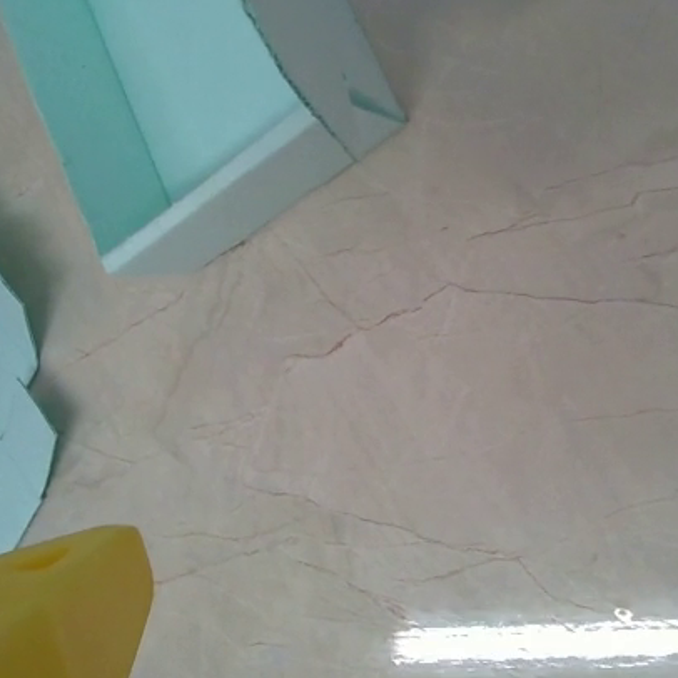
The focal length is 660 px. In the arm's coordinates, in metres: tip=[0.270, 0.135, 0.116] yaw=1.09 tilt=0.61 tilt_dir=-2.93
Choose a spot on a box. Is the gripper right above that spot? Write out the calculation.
Box: pixel (201, 69)
Going straight down, the gripper lands at: (587, 427)
Gap right in the picture ~ -0.139 m
Gap up in the picture ~ 0.125 m
Picture right, in the arm's axes = (cos(yaw), sin(yaw)) = (cos(1.09), sin(1.09)) = (0.462, 0.887)
Picture up, in the arm's axes = (-sin(yaw), cos(yaw)) = (-0.887, 0.462)
Move = gap right * picture right + gap up * picture up = -0.139 * (0.462, 0.887) + 0.125 * (-0.887, 0.462) = (-0.175, -0.066) m
Target = tip + move = (0.270, 0.135) + (-0.175, -0.066) = (0.095, 0.069) m
Distance to move = sqrt((-0.175)**2 + (-0.066)**2) = 0.187 m
Lined up (within 0.02 m)? 0.187 >= 0.02, so no
